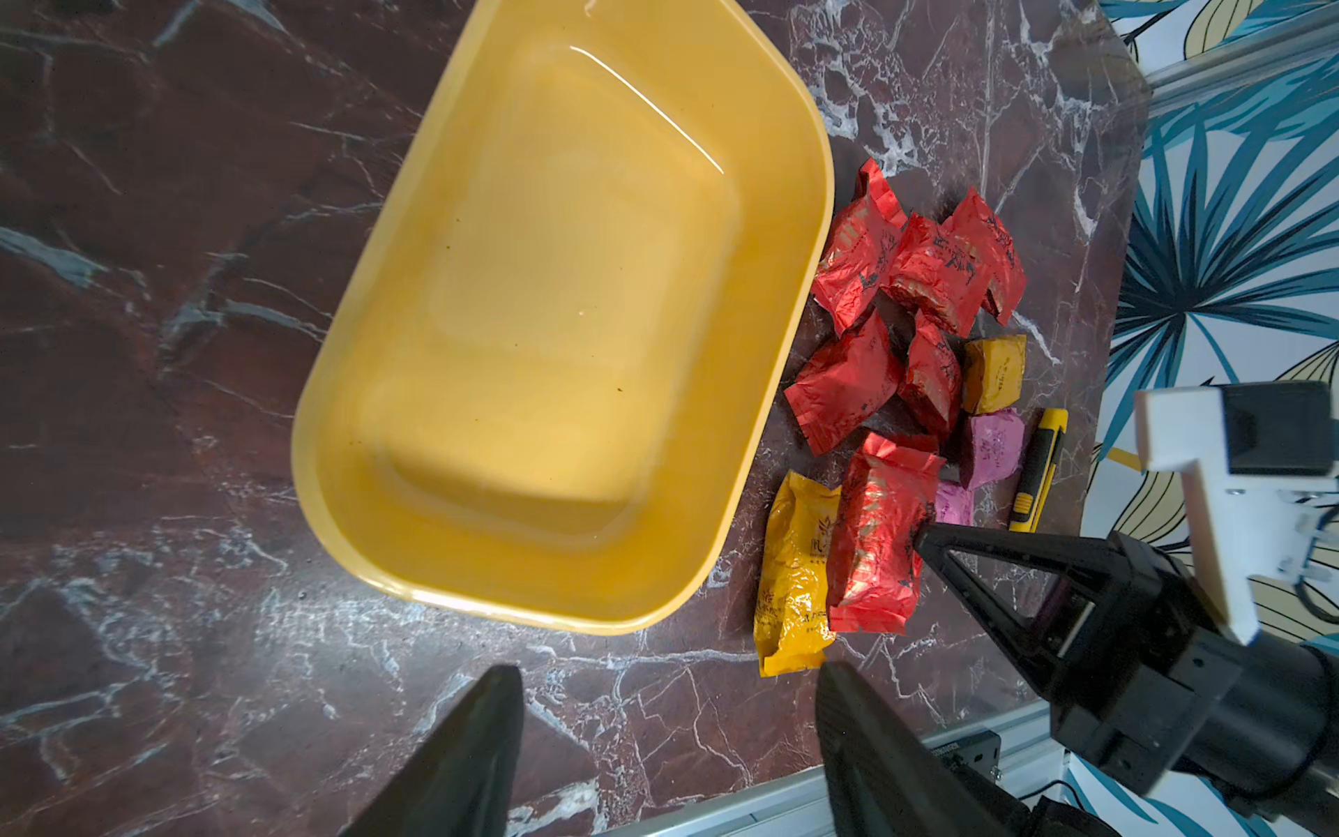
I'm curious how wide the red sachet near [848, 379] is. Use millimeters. 53
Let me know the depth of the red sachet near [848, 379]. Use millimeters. 307
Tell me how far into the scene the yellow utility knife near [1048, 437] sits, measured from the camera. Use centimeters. 47.9
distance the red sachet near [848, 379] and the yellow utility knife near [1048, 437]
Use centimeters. 32.5
